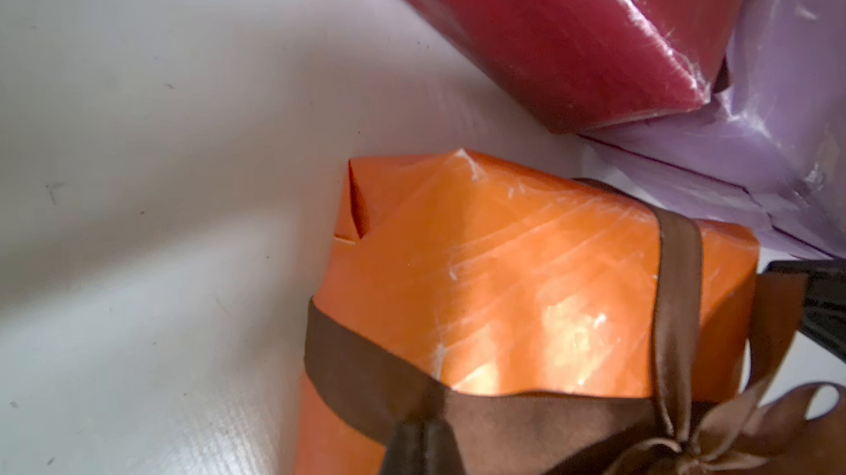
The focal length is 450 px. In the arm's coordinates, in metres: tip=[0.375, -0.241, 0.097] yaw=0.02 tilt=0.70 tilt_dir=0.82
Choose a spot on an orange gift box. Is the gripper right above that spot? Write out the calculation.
Orange gift box: pixel (493, 269)
Spot straight below the gripper: (382, 406)
Offset right in the picture ≈ 0.023 m
Offset up in the picture ≈ 0.033 m
Picture right, in the arm's axes = (cos(yaw), sin(yaw)) = (cos(0.02), sin(0.02)) = (1.000, 0.020)
Picture up, in the arm's axes = (-sin(yaw), cos(yaw)) = (-0.020, 1.000)
Move = offset right * picture right + offset up * picture up = 0.023 * (1.000, 0.020) + 0.033 * (-0.020, 1.000) = (0.022, 0.033) m
New position = tip + move = (0.375, -0.241) + (0.022, 0.033) = (0.397, -0.208) m
Distance to move = sqrt(0.022^2 + 0.033^2) = 0.040 m
Lined up (within 0.02 m)? 0.040 >= 0.02, so no
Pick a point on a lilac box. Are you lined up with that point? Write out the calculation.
Lilac box: pixel (774, 161)
Spot straight below the gripper: (382, 406)
Offset right in the picture ≈ 0.150 m
Offset up in the picture ≈ 0.061 m
Picture right, in the arm's axes = (cos(yaw), sin(yaw)) = (cos(0.02), sin(0.02)) = (1.000, 0.020)
Picture up, in the arm's axes = (-sin(yaw), cos(yaw)) = (-0.020, 1.000)
Move = offset right * picture right + offset up * picture up = 0.150 * (1.000, 0.020) + 0.061 * (-0.020, 1.000) = (0.149, 0.064) m
New position = tip + move = (0.375, -0.241) + (0.149, 0.064) = (0.524, -0.177) m
Distance to move = sqrt(0.149^2 + 0.064^2) = 0.162 m
Lined up (within 0.02 m)? 0.162 >= 0.02, so no
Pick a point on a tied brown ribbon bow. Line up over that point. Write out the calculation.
Tied brown ribbon bow: pixel (658, 447)
Spot straight below the gripper: (382, 406)
Offset right in the picture ≈ 0.078 m
Offset up in the picture ≈ -0.020 m
Picture right, in the arm's axes = (cos(yaw), sin(yaw)) = (cos(0.02), sin(0.02)) = (1.000, 0.020)
Picture up, in the arm's axes = (-sin(yaw), cos(yaw)) = (-0.020, 1.000)
Move = offset right * picture right + offset up * picture up = 0.078 * (1.000, 0.020) + (-0.020) * (-0.020, 1.000) = (0.078, -0.018) m
New position = tip + move = (0.375, -0.241) + (0.078, -0.018) = (0.453, -0.259) m
Distance to move = sqrt(0.078^2 + (-0.018)^2) = 0.080 m
Lined up already (within 0.02 m)? 0.080 >= 0.02, so no
